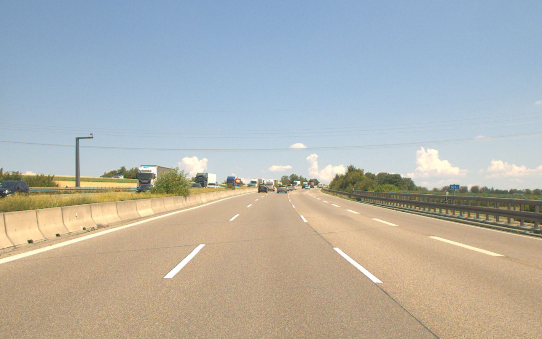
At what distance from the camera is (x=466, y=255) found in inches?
574

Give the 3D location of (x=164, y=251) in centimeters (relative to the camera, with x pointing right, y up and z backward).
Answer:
(-251, -184, -1445)

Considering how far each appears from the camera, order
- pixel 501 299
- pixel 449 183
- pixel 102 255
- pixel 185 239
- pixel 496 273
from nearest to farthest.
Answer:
pixel 501 299, pixel 496 273, pixel 102 255, pixel 185 239, pixel 449 183

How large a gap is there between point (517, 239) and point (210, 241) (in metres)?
9.76

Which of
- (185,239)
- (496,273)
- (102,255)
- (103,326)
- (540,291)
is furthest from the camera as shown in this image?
(185,239)

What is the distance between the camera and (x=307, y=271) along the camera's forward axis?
11.3m

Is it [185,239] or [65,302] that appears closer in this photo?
[65,302]

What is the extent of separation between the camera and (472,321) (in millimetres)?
7147

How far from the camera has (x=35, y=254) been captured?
13477mm

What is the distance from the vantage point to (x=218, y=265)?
478 inches

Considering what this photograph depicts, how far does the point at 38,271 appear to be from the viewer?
10838mm

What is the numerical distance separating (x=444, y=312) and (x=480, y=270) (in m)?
4.42

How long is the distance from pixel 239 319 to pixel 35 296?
3221 millimetres

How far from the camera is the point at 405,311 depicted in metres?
7.71

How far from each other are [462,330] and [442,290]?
2.70m

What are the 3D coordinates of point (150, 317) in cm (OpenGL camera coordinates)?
(-142, -166, -720)

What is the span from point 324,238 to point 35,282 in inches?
429

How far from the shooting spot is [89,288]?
29.9 ft

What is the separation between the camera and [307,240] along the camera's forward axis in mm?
18090

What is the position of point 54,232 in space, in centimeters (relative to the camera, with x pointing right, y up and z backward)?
(-599, -166, -1703)

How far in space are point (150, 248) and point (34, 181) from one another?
65.0m

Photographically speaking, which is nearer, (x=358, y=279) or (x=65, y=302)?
(x=65, y=302)

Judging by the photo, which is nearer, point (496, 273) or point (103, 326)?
point (103, 326)
